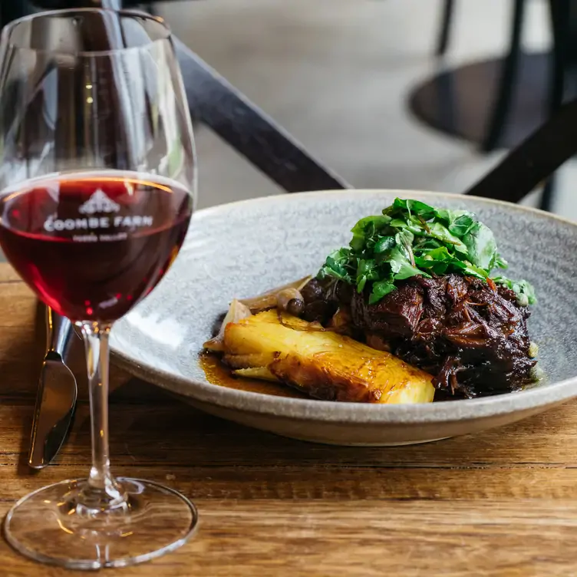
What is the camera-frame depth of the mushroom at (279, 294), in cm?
87.8
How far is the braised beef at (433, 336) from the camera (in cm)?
79.4
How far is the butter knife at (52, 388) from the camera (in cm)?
73.3
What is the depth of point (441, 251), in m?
0.834
